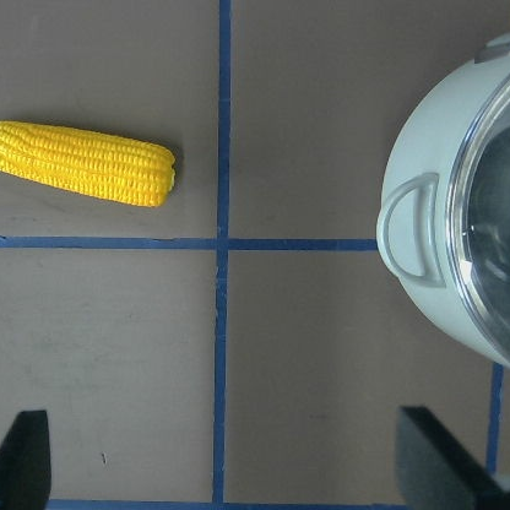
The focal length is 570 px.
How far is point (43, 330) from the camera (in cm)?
49.6
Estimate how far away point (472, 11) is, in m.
0.460
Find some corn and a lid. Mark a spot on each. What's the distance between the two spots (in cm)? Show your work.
Corn: pixel (112, 167), depth ≈ 43.5 cm
Lid: pixel (504, 222), depth ≈ 43.0 cm
Difference across the image ≈ 30.1 cm
Depth difference = 43.5 - 43.0 = 0.5 cm
Straight-line distance = sqrt(difference across the image^2 + depth difference^2) = sqrt(30.1^2 + 0.5^2) = 30.1 cm
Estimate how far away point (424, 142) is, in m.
0.400
